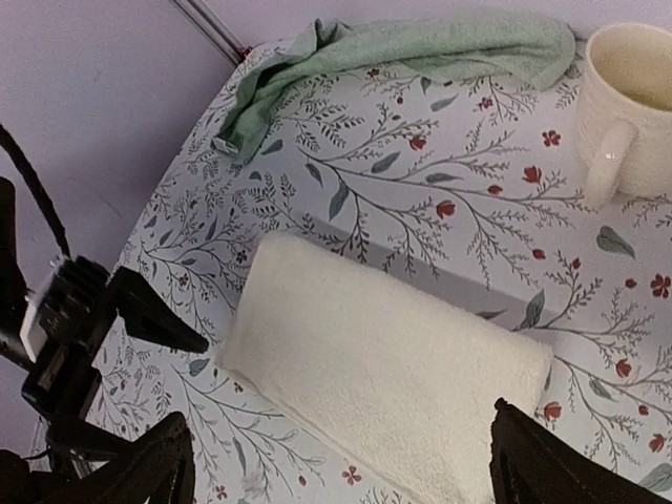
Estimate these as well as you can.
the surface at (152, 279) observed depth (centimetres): 41.6
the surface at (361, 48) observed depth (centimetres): 34.8
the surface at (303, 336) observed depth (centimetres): 27.2
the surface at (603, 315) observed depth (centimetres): 18.3
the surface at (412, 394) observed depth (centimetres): 22.4
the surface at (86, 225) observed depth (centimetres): 49.4
